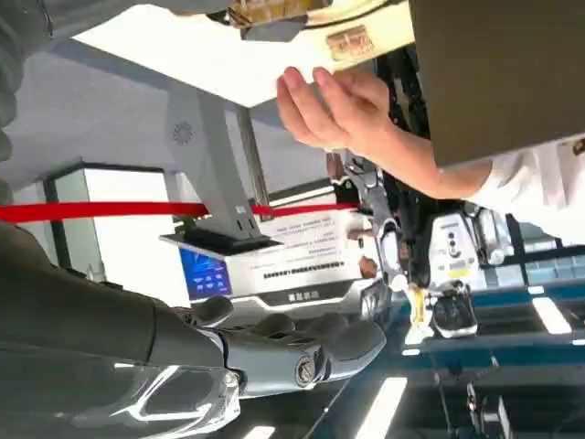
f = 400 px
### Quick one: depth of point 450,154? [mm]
Close to 335 millimeters.

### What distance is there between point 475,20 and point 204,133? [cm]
About 132.5 centimeters.

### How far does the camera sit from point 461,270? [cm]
206.6 centimeters from the camera.

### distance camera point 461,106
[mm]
About 340 millimeters.

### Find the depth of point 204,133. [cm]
156.3 centimeters or so.

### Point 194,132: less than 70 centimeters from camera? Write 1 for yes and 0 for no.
0

